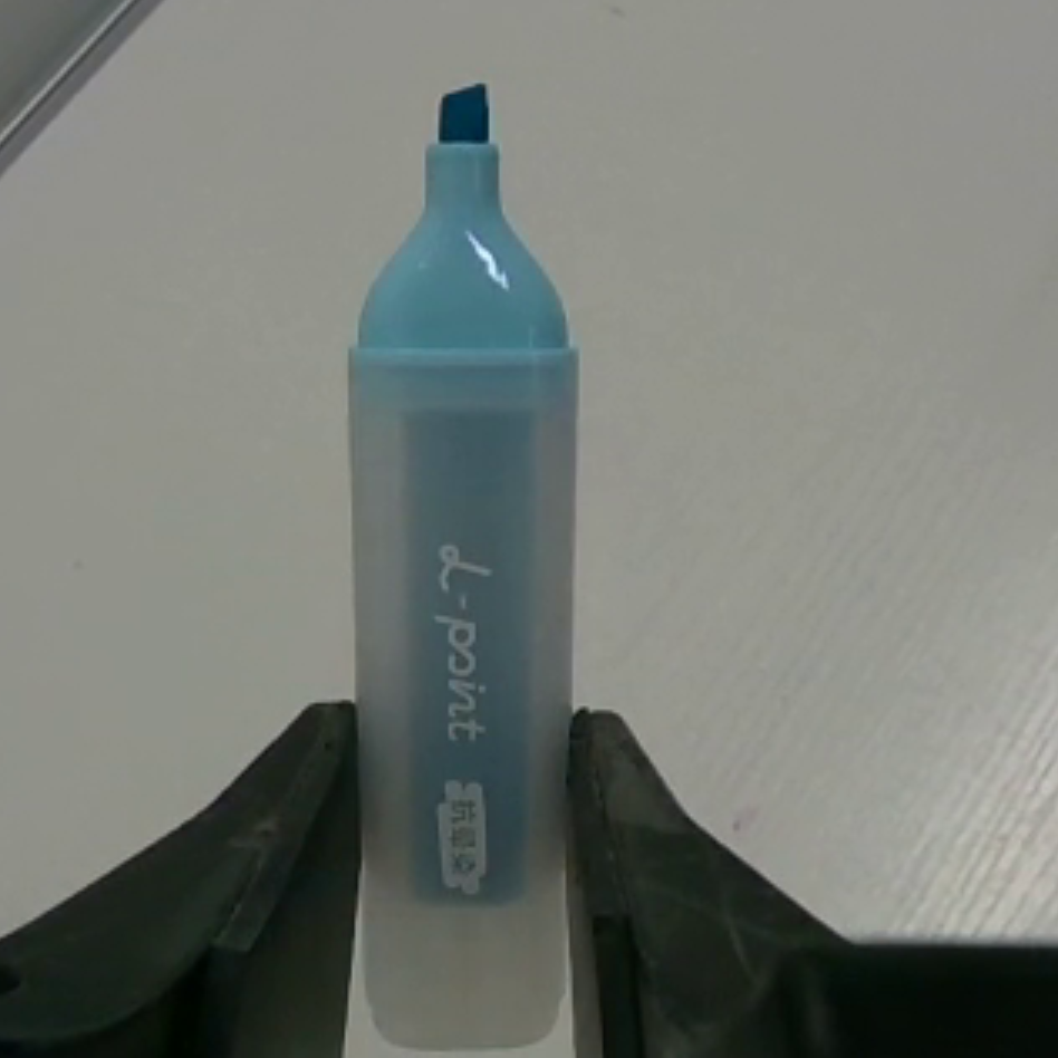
Query: Does the light-blue marker at pixel [460, 356] measure less than 5 cm from side to side? (yes/no)
Result: Yes.
Query: how big is the light-blue marker at pixel [460, 356] lengthwise
Roughly is fine.
Result: Roughly 10 cm.
Query: Need depth of the light-blue marker at pixel [460, 356] from the camera. Roughly is fine.
Result: That's 13 cm.
